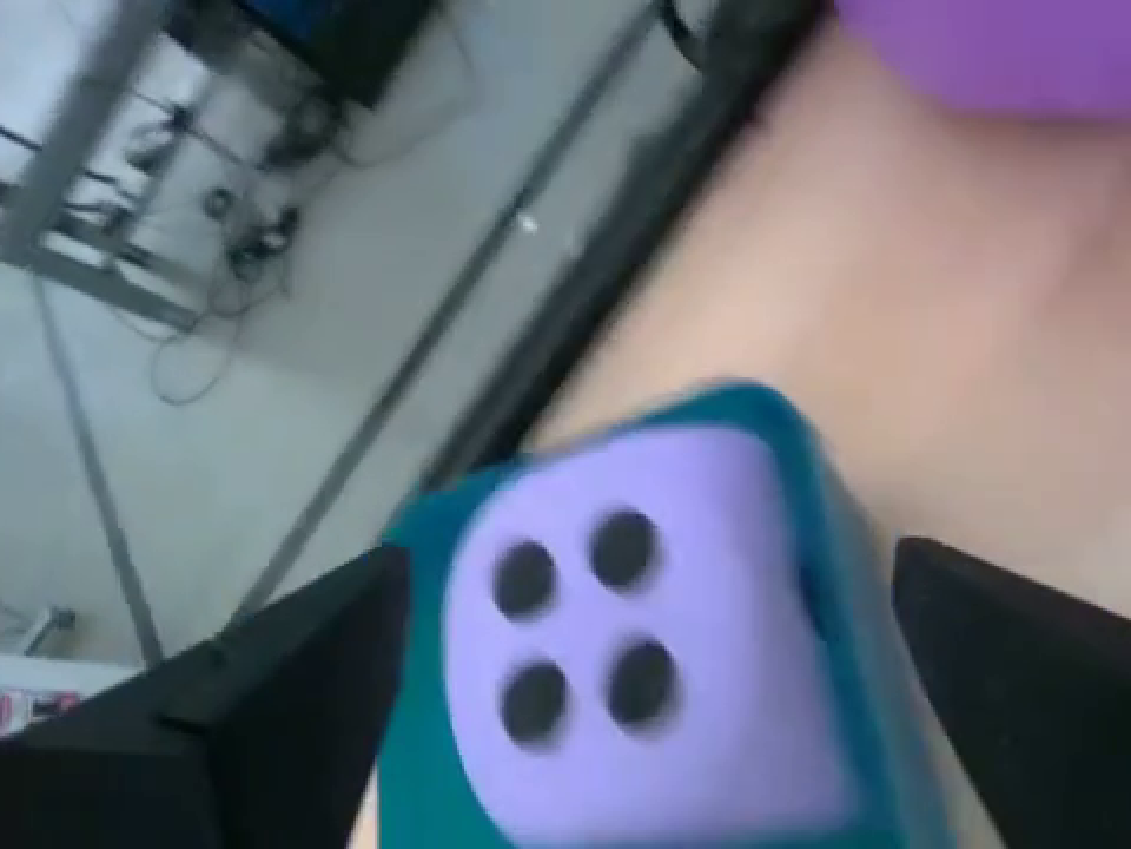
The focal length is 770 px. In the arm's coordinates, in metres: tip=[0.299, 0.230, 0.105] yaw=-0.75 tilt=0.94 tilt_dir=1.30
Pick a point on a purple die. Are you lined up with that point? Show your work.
Purple die: pixel (642, 637)
Going straight down, the gripper lands at: (720, 602)
Offset right in the picture ≈ -0.016 m
Offset up in the picture ≈ -0.004 m
Picture right, in the arm's axes = (cos(yaw), sin(yaw)) = (cos(-0.75), sin(-0.75)) = (0.732, -0.682)
Picture up, in the arm's axes = (-sin(yaw), cos(yaw)) = (0.682, 0.732)
Move = offset right · picture right + offset up · picture up = -0.016 · (0.732, -0.682) + (-0.004) · (0.682, 0.732) = (-0.014, 0.008) m
New position = tip + move = (0.299, 0.230) + (-0.014, 0.008) = (0.285, 0.238) m
Length of the move = √((-0.014)² + 0.008²) = 0.016 m
Lined up (within 0.02 m)? 0.016 < 0.02, so yes
